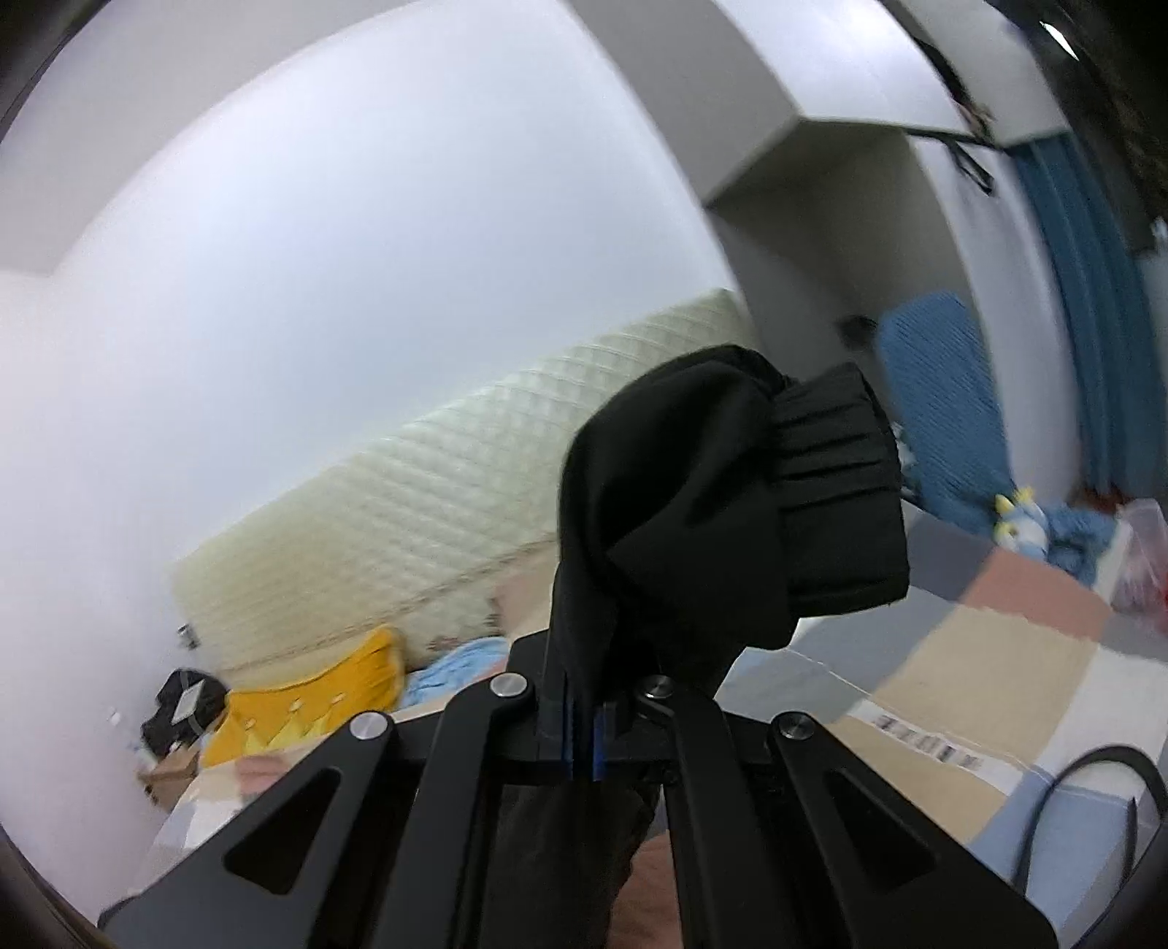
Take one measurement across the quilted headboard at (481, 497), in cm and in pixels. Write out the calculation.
Real size ≈ 39.3 cm
Edges: (434, 411), (521, 568)
Size in pixels = √((521 − 434)² + (568 − 411)²) = 179 px
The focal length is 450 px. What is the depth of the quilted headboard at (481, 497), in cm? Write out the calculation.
Distance = focal length × real size ÷ size in pixels = 450 × 39.3 ÷ 179 = 98.8 cm
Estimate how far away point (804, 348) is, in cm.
103.4
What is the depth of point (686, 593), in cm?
9.4
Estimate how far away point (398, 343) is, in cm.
96.9
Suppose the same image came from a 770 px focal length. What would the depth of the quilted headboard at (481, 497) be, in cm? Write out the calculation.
Distance = focal length × real size ÷ size in pixels = 770 × 39.3 ÷ 179 = 169.1 cm
